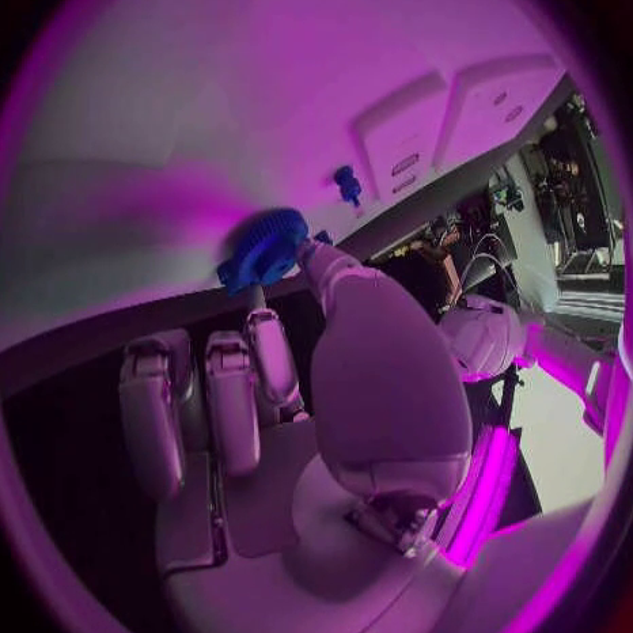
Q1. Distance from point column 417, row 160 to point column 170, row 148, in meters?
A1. 0.156 m or so.

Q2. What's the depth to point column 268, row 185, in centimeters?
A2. It's roughly 8.5 cm from the lens.

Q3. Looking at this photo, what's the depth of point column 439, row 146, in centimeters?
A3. Roughly 9.9 cm from the viewpoint.

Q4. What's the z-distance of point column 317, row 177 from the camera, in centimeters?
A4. About 9.9 cm.

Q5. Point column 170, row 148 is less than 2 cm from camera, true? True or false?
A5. False.

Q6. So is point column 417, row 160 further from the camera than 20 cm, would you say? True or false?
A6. False.

